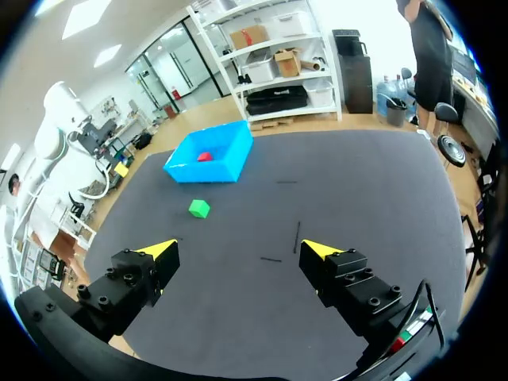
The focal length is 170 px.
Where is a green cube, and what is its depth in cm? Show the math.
Position in the image: (200, 209)
Edge pixels: (190, 204), (208, 213)
Apparent span = √((208 − 190)² + (213 − 204)²) = 20 px
Actual span ≈ 4.5 cm
Depth = focal length × actual span ÷ apparent span = 170 × 4.5 ÷ 20 = 38.2 cm
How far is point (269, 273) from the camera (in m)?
0.24
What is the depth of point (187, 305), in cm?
23.9
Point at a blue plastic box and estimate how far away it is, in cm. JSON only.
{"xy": [228, 163], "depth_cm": 36.5}
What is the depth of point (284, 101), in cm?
166.0
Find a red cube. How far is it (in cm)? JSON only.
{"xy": [205, 156], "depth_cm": 47.1}
